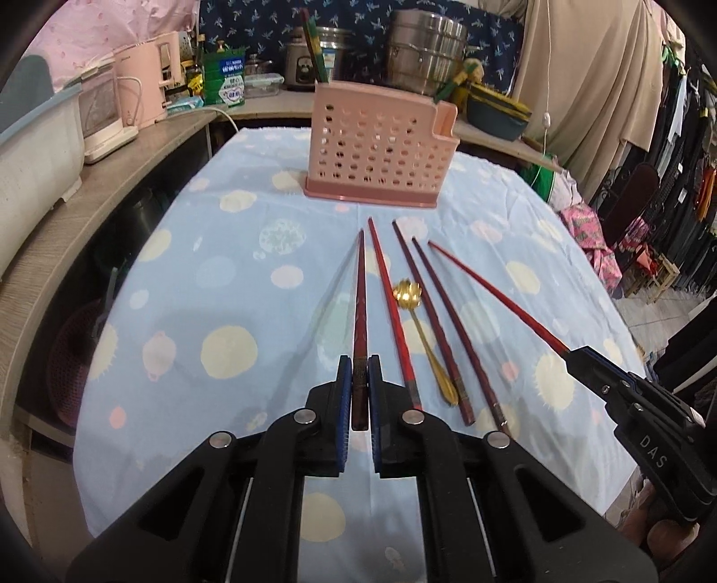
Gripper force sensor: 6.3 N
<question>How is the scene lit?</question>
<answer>Brightly, with soft shadows</answer>
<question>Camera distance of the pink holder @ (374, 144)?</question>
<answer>28.5 centimetres</answer>
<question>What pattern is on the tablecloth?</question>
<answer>Pale dots and round shapes</answer>
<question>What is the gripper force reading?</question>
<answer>The gripper force reading is 6.3 N.</answer>
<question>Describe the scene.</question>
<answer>A dark gripper reaches over a table covered with a light blue cloth, where several reddish sticks and a gold-colored utensil lie. A pink basket with holes stands behind them. Kitchen items line the counter in the background, and clothes hang on the right.</answer>
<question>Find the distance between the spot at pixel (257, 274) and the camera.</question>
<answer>24.3 centimetres</answer>
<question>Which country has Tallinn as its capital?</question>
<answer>Estonia</answer>
